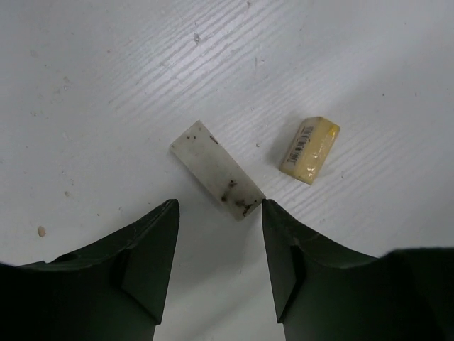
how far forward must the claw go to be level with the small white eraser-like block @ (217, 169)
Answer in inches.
About 0.6in
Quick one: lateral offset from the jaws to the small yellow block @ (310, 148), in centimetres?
Right: 4.6cm
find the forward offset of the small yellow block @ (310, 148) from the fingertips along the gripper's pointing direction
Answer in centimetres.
About 1.3cm
